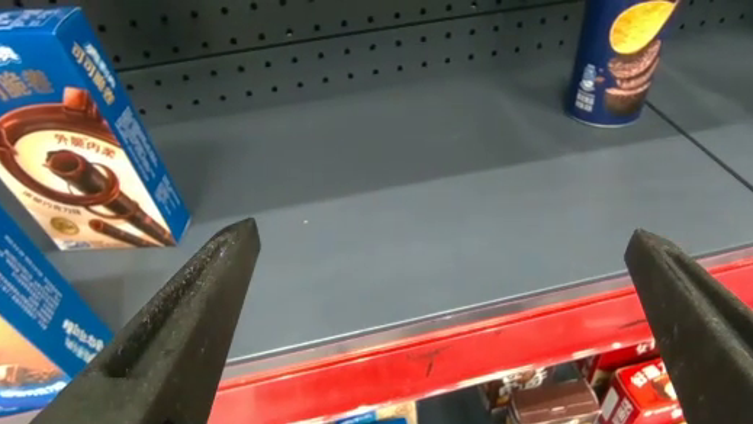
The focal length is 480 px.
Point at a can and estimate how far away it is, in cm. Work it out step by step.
Pixel: (623, 22)
Edge pixels: (577, 50), (657, 67)
Apparent size = sqrt((657 - 577)^2 + (67 - 50)^2) = 82 px
Physical size: about 6.2 cm
Depth = focal length * physical size / apparent size = 480 * 6.2 / 82 = 36.3 cm
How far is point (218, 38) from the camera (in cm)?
42.1
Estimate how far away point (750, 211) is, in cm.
32.0
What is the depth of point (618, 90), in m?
0.376
